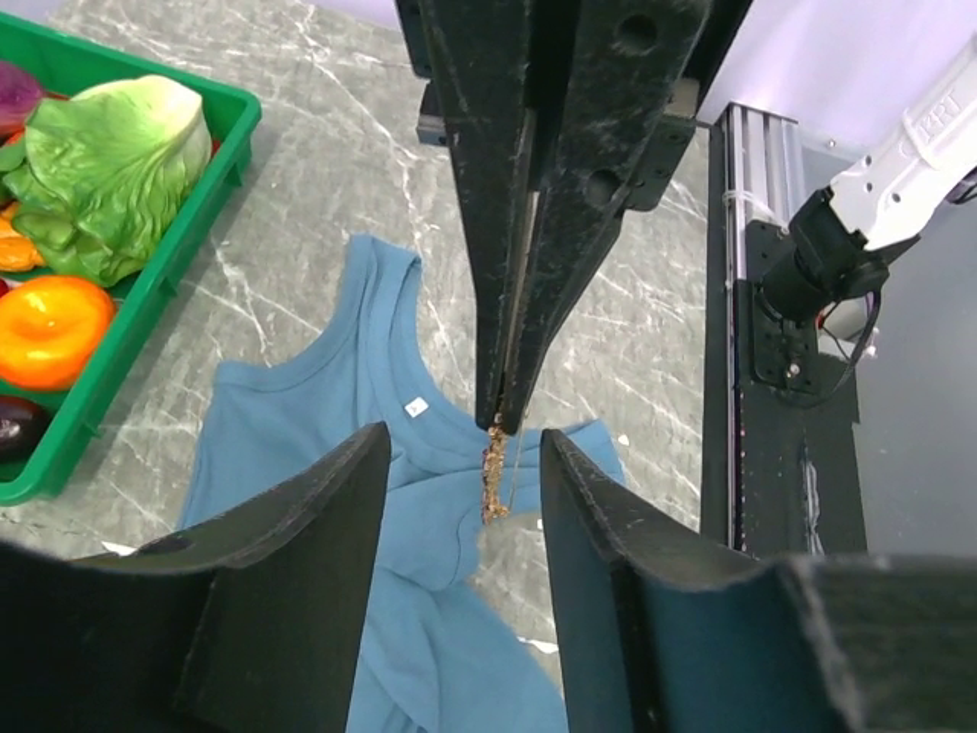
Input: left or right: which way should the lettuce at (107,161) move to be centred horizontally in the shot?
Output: Right
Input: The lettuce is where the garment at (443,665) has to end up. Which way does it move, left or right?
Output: Left
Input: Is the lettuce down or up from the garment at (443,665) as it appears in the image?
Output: Up
